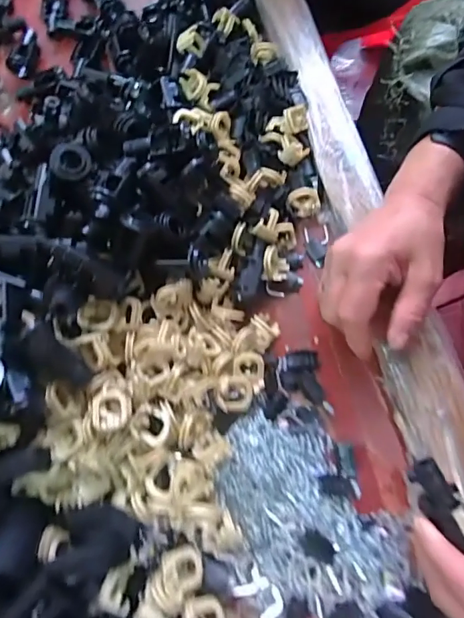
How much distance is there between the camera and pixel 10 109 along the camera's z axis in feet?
1.455

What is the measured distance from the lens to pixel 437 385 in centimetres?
30.9

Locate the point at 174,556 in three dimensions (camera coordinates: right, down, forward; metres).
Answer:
(-0.034, 0.149, 0.300)

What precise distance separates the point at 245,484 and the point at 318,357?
3.94 inches

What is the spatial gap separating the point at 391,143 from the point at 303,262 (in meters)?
0.193

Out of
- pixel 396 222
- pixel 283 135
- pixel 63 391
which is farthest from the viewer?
pixel 283 135

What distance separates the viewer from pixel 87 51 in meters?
0.443

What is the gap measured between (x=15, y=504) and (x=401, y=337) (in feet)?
0.882

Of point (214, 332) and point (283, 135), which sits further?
point (283, 135)

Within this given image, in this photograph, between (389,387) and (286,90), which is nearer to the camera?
(389,387)

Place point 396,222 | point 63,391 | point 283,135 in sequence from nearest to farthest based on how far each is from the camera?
1. point 396,222
2. point 63,391
3. point 283,135

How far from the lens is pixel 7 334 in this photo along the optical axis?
0.304 meters

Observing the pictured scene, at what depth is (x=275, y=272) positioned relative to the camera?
14.04 inches

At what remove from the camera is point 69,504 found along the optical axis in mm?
315

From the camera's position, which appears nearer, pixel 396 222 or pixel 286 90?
pixel 396 222

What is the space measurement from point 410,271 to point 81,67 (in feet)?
1.217

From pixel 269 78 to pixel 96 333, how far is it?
0.875 feet

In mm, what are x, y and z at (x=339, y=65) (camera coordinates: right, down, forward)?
(301, -676, 1172)

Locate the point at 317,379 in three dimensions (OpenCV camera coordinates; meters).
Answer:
(0.063, 0.049, 0.336)

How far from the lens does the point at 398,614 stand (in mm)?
294

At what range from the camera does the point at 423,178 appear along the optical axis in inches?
11.87

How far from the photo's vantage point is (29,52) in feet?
1.473

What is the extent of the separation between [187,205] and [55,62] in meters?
0.252
